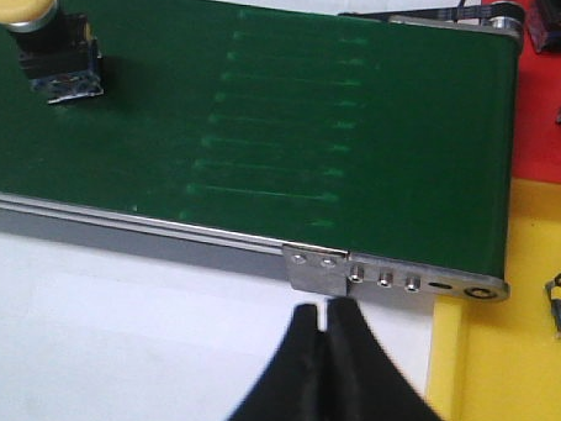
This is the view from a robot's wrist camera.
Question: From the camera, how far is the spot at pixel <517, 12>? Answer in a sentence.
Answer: The distance from the camera to the spot at pixel <517, 12> is 13.9 inches.

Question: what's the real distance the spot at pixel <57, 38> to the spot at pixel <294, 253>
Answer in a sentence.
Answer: The actual distance between the spot at pixel <57, 38> and the spot at pixel <294, 253> is close to 6.5 inches.

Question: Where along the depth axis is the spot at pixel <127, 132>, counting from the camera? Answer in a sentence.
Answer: The spot at pixel <127, 132> lies at roughly 13.5 inches from the camera.

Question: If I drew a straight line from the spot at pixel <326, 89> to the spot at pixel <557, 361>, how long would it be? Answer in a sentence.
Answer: In the real scene, the spot at pixel <326, 89> and the spot at pixel <557, 361> are separated by 7.9 inches, point to point.

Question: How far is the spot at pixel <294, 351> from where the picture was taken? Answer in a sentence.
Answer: Looking through the camera, the spot at pixel <294, 351> is about 3.7 inches away.

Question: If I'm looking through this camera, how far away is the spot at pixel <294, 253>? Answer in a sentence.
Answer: Along the camera's viewing axis, the spot at pixel <294, 253> is 12.3 inches out.

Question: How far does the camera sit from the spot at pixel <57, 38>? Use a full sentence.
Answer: The camera's distance to the spot at pixel <57, 38> comes out to 12.7 inches.

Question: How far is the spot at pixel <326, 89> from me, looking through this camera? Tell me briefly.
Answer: The depth of the spot at pixel <326, 89> is 13.5 inches.

